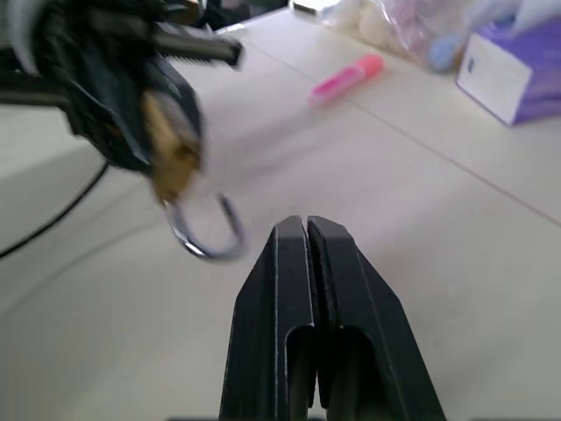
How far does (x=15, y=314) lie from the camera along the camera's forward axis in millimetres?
250

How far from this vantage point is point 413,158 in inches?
12.45

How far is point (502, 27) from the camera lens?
328mm

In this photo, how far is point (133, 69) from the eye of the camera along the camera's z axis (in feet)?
0.422

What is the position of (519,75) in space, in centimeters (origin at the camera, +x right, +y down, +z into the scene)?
(21.9, -12.1, 31.0)

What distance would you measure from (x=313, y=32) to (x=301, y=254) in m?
0.582

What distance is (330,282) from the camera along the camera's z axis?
6.7 centimetres

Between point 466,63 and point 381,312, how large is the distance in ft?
1.319

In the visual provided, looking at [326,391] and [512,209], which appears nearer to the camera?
[326,391]

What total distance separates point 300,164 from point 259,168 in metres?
0.038

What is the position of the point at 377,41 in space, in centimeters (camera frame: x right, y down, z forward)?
(13.7, -22.8, 46.7)

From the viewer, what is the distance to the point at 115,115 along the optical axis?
0.113m

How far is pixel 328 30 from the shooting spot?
1.824 ft

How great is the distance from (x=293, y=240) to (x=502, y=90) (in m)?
0.353

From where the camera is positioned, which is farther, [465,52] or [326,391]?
[465,52]

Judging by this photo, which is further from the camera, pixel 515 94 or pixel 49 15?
pixel 515 94

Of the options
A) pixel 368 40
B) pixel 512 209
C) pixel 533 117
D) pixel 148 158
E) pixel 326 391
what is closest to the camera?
pixel 326 391

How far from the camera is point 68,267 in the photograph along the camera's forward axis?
0.884 ft

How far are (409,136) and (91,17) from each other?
0.962 ft

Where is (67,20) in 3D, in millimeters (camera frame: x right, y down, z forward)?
(-75, -68, 124)

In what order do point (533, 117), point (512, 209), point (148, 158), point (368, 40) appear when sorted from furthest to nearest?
point (368, 40)
point (533, 117)
point (512, 209)
point (148, 158)

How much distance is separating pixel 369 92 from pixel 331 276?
38.5cm

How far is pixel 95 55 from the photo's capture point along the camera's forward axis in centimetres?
12.4
